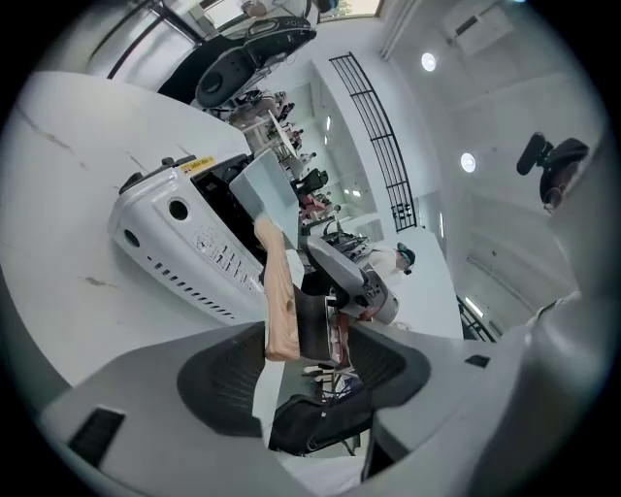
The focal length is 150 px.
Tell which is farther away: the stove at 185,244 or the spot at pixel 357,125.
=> I'd go with the spot at pixel 357,125.
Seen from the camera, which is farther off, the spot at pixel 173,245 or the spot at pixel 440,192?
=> That would be the spot at pixel 440,192.
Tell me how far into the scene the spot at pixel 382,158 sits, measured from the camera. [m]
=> Approximately 3.71m.
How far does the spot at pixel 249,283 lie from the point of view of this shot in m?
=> The camera is 0.20m from the spot at pixel 249,283.
